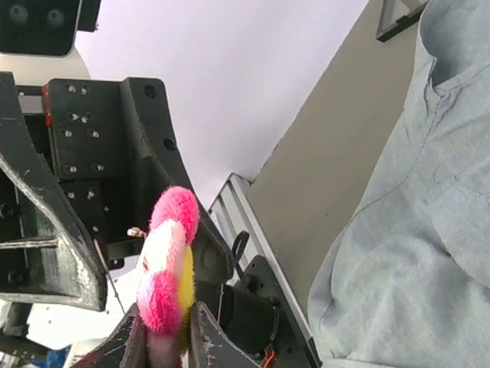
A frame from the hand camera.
- After a horizontal flip (left swapped with right), which half of the image would the part of the garment near column 428, row 296 be in, right or left?
= left
- Moving the garment near column 428, row 296 the greatest distance sideways to touch a side border, which border, left or right, would it touch?
= left
